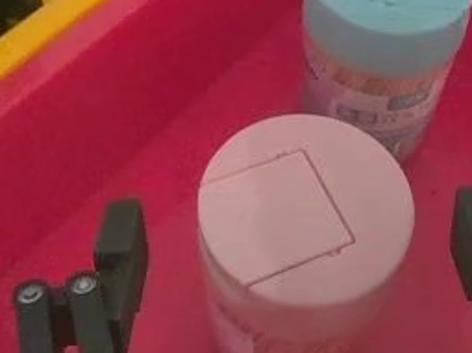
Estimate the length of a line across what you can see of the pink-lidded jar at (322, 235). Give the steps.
Physical size ~ 4.7 cm
Endpoints: (198, 245), (411, 229)
Size in the image = sqrt((411 - 198)**2 + (245 - 229)**2) = 214 px
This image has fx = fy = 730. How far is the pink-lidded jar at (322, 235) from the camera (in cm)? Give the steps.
Depth = focal length * physical size / size in the image = 730 * 4.7 / 214 = 16.0 cm
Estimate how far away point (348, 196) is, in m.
0.16
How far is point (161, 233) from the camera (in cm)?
24.5
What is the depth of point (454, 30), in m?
0.20
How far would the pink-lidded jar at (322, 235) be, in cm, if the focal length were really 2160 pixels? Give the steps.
Depth = focal length * physical size / size in the image = 2160 * 4.7 / 214 = 47.4 cm
